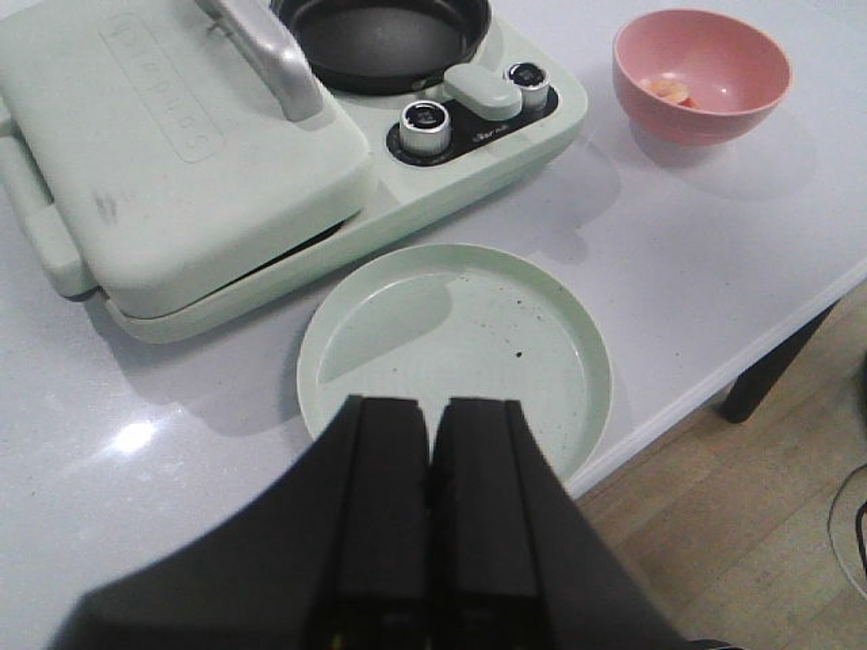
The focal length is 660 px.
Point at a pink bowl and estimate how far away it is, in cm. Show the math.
Position in the image: (736, 73)
Edge pixels: (614, 77), (790, 77)
Size in pixels = 790 - 614 = 176 px
True size: about 13.3 cm
Depth = focal length * true size / size in pixels = 660 * 13.3 / 176 = 49.9 cm
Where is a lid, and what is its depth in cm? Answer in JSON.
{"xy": [179, 172], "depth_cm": 36.5}
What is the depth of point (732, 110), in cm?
54.5
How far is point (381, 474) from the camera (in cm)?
9.2
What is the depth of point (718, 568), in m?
1.146
